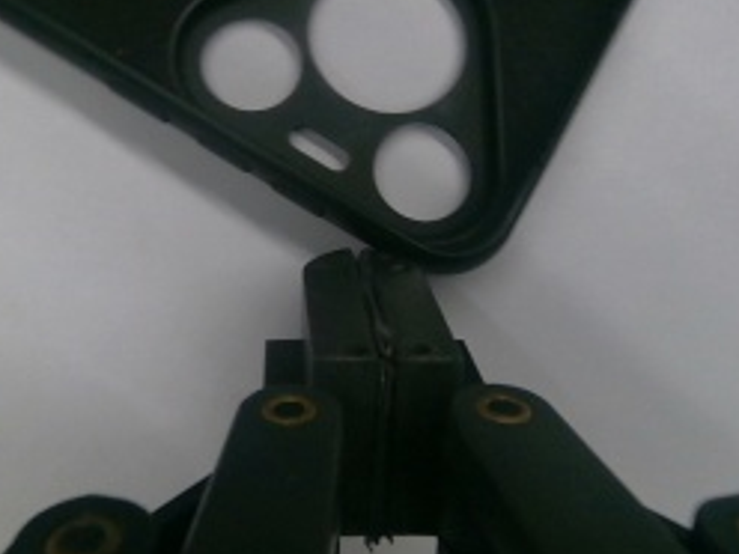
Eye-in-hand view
Need to know how much deeper point (531, 204) is than point (75, 58). [millimetres] Answer: ~20 mm
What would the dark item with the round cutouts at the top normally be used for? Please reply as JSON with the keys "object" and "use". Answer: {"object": "phone case", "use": "protecting a phone from knocks and scratches"}
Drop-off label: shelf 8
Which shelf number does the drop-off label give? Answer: The drop-off label gives shelf 8.
The case located at (266, 7) vs point (519, 442), which is nearer the lens? Answer: Point (519, 442)
Which is nearer to us in this shot, point (728, 72) or point (511, 418)? Answer: Point (511, 418)
From where this photo was taken, how far away is point (603, 180)? [millimetres] Answer: ~127 mm
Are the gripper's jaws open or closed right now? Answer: The gripper's jaws are closed.
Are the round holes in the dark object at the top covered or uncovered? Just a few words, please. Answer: Uncovered, with the pale surface showing through
